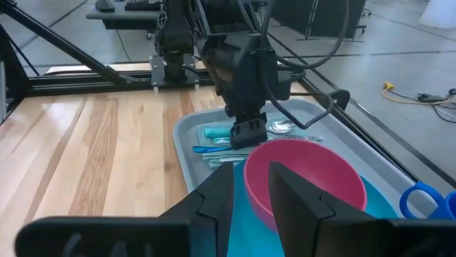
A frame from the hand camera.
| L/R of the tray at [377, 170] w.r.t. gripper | Right. |
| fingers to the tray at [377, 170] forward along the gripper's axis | 11.1 inches. |
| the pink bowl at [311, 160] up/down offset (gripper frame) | Down: 4.4 inches. |
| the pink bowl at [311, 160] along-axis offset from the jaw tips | 8.6 inches. |
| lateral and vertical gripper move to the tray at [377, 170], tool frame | Right: 10.5 inches, down: 6.6 inches. |
